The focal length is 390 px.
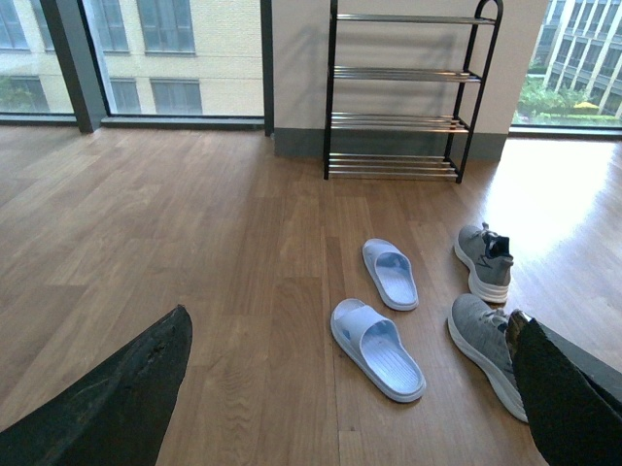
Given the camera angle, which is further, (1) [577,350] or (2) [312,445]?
(2) [312,445]

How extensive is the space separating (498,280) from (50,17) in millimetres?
1963

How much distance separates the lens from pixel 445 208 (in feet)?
4.018

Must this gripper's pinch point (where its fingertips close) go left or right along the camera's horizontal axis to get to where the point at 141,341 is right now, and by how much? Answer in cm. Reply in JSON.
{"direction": "left", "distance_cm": 4.5}

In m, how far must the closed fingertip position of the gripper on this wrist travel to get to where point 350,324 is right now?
0.642

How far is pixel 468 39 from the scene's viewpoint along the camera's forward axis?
4.260ft

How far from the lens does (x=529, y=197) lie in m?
1.309

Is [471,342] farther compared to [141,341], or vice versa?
[471,342]

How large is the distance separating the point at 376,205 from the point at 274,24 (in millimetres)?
703

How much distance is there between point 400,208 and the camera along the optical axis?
1220mm

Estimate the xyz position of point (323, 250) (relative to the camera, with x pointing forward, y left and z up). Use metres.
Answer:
(1.012, -0.032, -0.033)

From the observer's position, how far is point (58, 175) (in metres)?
1.420

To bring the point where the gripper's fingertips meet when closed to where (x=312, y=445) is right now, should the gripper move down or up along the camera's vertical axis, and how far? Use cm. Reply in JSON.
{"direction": "down", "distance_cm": 29.6}

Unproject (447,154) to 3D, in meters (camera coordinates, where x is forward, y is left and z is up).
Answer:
(1.541, -0.544, 0.332)

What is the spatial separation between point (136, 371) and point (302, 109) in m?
1.462

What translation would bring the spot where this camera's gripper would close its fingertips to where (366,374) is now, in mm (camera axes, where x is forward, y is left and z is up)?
(586, -91, -220)

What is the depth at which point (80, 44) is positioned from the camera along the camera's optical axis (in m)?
1.712

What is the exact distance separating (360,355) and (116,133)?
1693 mm

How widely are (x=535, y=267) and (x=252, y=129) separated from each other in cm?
139.0

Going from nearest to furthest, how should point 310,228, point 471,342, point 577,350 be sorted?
1. point 577,350
2. point 471,342
3. point 310,228

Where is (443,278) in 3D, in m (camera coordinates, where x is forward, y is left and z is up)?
(0.925, -0.317, -0.096)

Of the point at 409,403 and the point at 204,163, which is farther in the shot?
the point at 204,163

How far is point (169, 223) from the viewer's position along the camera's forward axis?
1.125 meters

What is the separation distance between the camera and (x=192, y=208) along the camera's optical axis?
120.9 cm

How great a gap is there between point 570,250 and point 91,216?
1.370 metres

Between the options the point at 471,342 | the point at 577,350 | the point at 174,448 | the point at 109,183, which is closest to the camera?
the point at 577,350

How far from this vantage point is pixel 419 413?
2.109 feet
